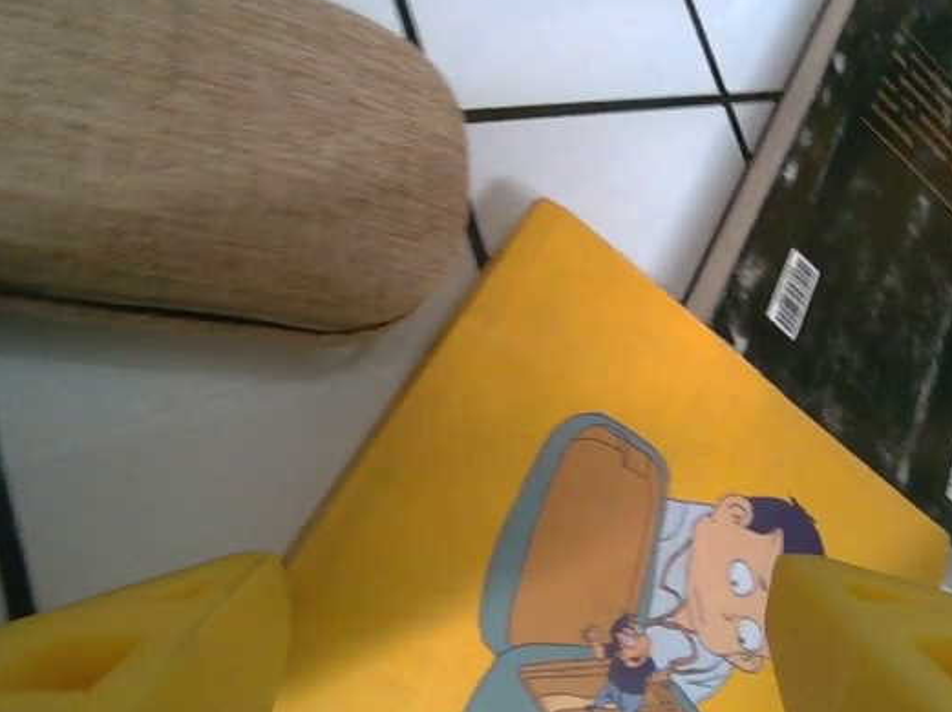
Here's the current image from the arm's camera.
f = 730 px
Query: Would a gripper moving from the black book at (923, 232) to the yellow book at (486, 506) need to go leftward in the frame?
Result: Yes
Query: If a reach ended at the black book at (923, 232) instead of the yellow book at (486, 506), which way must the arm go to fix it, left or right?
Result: Left
